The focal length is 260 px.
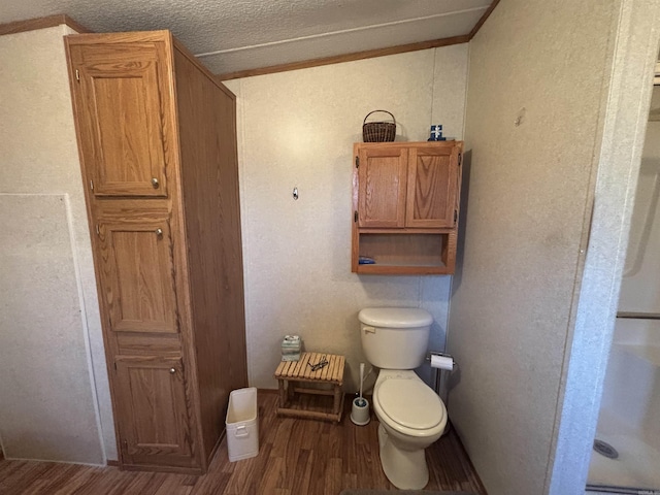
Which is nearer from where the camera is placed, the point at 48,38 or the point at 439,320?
the point at 48,38

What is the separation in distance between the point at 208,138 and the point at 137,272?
779 millimetres

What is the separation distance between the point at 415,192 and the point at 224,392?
66.6 inches

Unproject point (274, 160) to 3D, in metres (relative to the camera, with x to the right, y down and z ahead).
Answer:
(-0.38, -0.60, 1.76)

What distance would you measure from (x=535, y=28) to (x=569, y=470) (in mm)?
1617

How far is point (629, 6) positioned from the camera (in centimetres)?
68

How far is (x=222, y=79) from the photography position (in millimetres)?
1731

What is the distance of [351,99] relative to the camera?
1665mm

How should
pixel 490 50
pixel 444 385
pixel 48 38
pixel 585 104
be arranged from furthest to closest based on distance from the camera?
pixel 444 385, pixel 490 50, pixel 48 38, pixel 585 104

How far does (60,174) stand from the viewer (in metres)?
1.20

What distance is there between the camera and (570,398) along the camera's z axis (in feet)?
2.80

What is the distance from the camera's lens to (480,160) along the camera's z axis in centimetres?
142

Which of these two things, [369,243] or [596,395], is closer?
[596,395]

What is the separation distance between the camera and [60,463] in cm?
144

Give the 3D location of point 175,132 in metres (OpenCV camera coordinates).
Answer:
(-0.67, -0.50, 1.11)

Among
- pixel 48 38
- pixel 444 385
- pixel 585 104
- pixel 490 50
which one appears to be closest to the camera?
pixel 585 104

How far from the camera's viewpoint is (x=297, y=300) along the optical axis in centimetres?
190

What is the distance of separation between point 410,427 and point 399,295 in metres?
0.80

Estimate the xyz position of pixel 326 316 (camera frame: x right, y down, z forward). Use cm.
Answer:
(-3, 51, 189)

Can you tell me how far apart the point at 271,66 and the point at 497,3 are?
1.27 meters

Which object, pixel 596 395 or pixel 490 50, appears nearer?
pixel 596 395

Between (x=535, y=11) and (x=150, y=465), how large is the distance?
9.10ft

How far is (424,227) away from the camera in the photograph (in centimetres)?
150
